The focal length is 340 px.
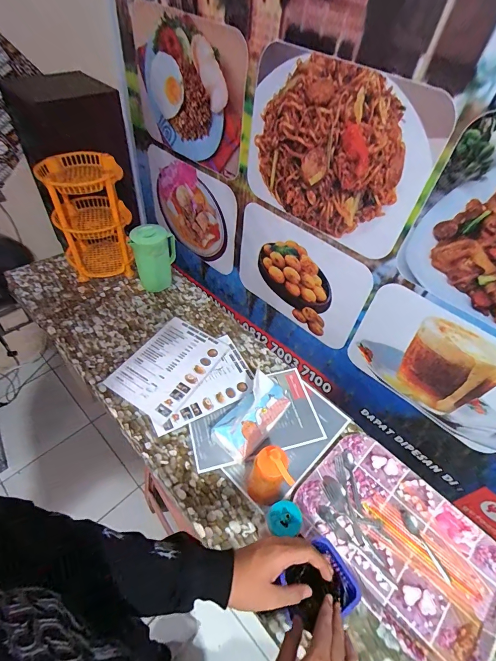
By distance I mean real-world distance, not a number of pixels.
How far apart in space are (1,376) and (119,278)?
3.199 ft

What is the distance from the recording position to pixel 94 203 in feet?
3.720

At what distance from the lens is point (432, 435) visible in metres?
1.234

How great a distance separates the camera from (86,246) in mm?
1225

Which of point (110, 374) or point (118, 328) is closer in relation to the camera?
point (110, 374)

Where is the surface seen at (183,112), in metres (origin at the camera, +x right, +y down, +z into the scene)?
(-0.234, -0.794, 1.228)

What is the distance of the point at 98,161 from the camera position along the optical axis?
106.3 centimetres

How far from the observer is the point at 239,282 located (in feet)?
5.238

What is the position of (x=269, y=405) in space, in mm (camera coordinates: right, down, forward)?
(52, 183, 819)

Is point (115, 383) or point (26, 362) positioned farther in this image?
point (26, 362)

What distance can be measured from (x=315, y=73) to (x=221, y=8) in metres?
0.426

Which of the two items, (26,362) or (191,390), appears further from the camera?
(26,362)

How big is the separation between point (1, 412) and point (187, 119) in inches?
61.55

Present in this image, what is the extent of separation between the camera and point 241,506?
73.2 centimetres

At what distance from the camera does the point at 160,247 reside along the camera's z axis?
3.340ft

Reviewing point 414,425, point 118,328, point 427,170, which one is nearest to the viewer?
point 427,170

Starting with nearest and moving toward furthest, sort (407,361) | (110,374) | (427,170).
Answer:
(427,170)
(110,374)
(407,361)

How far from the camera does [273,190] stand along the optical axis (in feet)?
3.723

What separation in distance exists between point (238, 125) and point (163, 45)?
1.070ft

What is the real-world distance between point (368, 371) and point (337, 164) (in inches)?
29.16

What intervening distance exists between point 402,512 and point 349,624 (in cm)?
24.3

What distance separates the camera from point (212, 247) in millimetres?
1552

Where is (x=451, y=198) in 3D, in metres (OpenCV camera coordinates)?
(0.479, -0.309, 0.789)
